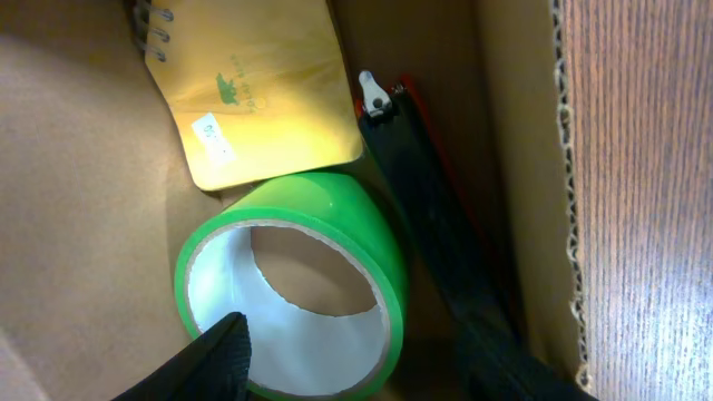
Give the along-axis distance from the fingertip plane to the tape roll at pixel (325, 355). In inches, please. 1.7 in
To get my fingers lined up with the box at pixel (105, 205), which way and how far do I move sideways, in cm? left: 8.6 cm
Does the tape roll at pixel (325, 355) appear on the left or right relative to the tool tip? left
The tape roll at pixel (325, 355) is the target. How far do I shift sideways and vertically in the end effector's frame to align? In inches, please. left: 0.5 in, then down: 2.4 in
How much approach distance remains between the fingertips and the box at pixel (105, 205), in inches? 1.5 in
